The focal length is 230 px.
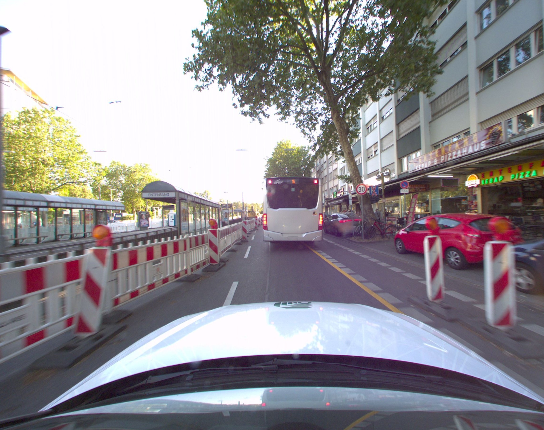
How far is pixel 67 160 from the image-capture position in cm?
3750

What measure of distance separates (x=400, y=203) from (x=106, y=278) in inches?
789

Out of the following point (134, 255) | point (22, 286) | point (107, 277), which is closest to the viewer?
point (22, 286)

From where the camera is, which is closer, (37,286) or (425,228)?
(37,286)

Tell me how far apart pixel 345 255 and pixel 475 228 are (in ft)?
13.4

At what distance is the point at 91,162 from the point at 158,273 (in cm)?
4744

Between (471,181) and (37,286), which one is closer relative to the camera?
(37,286)

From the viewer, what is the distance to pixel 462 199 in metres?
14.0

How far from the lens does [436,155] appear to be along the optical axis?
1125cm

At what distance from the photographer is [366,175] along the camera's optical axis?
25.2 metres

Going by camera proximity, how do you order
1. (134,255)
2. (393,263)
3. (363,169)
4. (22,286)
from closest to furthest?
(22,286) < (134,255) < (393,263) < (363,169)

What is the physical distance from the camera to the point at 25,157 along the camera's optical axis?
36.7m

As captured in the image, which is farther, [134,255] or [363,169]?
[363,169]

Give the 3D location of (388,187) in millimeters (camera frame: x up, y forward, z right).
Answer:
(2133, 17803, 9461)

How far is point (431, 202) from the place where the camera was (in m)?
14.5

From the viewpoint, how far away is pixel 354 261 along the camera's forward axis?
7.39m

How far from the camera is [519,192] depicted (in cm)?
1389

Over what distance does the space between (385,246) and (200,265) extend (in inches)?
307

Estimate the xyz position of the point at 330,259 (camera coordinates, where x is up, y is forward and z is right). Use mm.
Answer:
(-1508, 7813, 2047)

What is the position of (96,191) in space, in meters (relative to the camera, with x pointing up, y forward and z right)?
(6.00, 64.75, -45.76)

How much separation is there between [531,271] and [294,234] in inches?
262

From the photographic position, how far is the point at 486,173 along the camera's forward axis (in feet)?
34.2

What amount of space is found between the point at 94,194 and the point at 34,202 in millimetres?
59457
